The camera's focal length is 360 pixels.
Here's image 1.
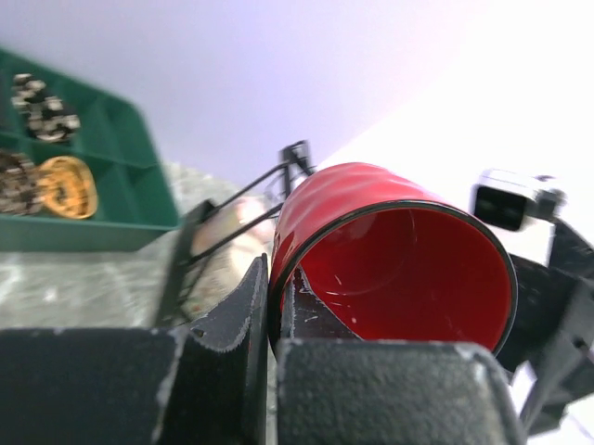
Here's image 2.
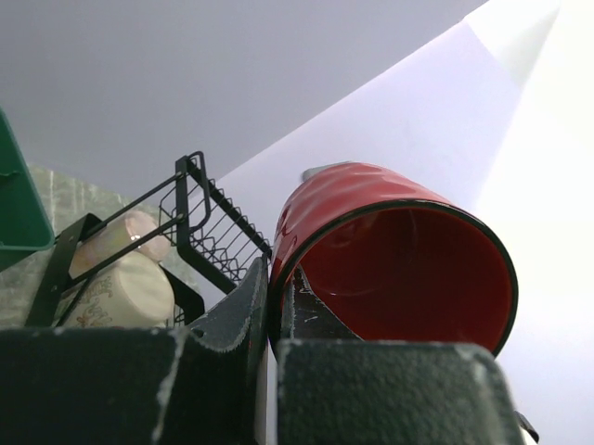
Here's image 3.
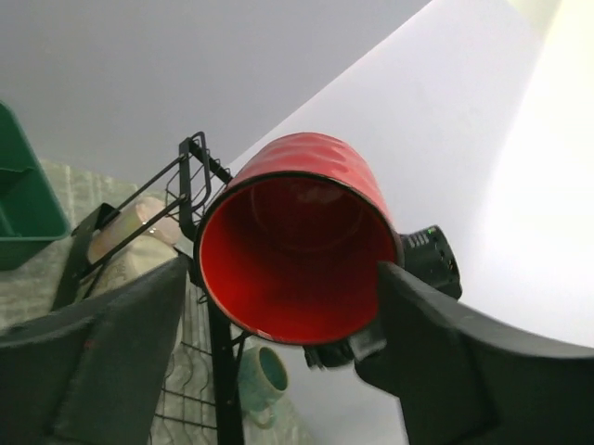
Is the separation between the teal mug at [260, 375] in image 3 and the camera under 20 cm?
no
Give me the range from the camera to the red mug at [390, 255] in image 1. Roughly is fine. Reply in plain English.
The estimated depth of the red mug at [390, 255] in image 1 from the camera is 19 cm.
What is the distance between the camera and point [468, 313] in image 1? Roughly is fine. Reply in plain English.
Relative to the camera, point [468, 313] in image 1 sits at a depth of 15 cm.
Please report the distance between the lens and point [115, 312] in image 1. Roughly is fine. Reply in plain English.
The scene depth at point [115, 312] in image 1 is 46 cm.
